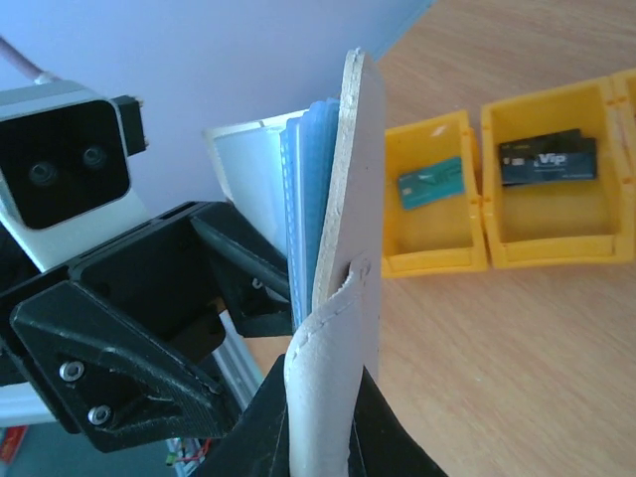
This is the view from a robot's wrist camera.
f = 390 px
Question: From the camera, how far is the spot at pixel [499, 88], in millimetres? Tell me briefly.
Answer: Close to 526mm.

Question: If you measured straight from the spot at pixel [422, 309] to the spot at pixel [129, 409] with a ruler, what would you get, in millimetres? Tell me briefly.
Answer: Roughly 369mm.

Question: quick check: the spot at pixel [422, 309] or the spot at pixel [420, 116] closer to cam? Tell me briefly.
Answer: The spot at pixel [422, 309].

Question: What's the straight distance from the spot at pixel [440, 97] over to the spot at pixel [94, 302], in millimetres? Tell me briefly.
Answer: It's about 556mm.

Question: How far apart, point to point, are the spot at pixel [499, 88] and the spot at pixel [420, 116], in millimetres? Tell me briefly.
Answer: Looks like 108mm.

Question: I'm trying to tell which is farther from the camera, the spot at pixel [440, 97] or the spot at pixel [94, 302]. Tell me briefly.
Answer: The spot at pixel [440, 97] sits farther back.

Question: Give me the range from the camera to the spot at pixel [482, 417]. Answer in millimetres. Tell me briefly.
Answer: That's 383mm.

